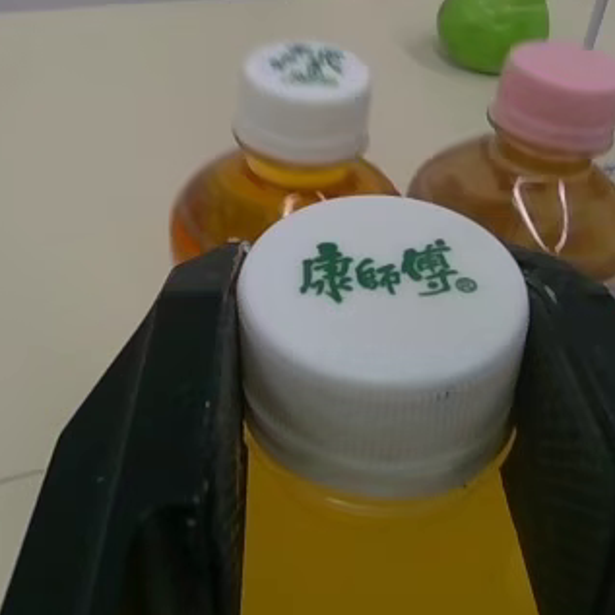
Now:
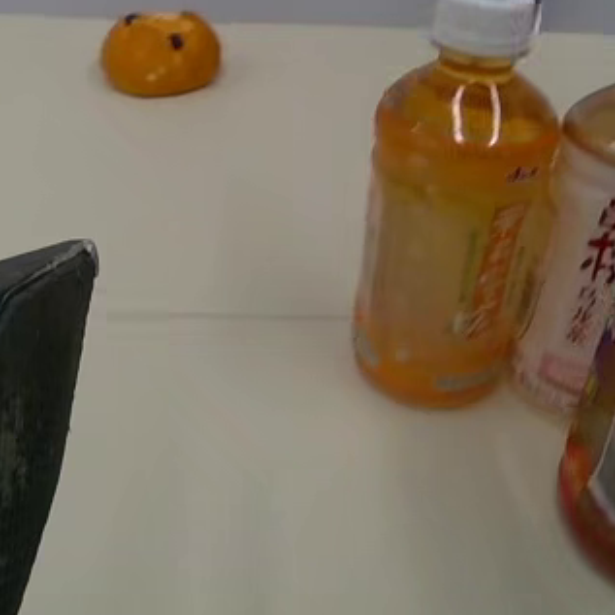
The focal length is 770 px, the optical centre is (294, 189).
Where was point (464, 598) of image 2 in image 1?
out of view
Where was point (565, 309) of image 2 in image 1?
hidden
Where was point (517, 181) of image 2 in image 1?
hidden
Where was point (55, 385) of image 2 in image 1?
on the gripper
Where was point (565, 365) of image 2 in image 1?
hidden
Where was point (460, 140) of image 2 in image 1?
hidden
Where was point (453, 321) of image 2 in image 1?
hidden
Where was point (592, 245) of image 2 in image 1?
hidden
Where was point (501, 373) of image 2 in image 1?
hidden
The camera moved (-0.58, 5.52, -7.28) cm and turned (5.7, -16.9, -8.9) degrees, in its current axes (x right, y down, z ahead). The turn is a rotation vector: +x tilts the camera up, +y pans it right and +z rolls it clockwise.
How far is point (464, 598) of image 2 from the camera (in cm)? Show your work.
Same point in image 1: out of view, so can't triangulate
Depth ≈ 23.0 cm
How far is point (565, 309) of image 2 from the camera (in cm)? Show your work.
Same point in image 1: hidden, so can't triangulate
Depth ≈ 26.5 cm
